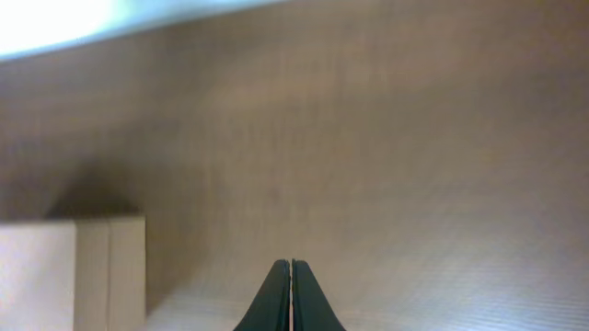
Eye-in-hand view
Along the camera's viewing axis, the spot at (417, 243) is 30 centimetres out.
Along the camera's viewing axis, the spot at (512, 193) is 28 centimetres out.
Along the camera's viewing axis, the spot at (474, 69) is 30 centimetres out.
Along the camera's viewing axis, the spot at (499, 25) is 30 centimetres out.
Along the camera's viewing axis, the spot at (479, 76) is 30 centimetres out.
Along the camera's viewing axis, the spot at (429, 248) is 30 centimetres out.
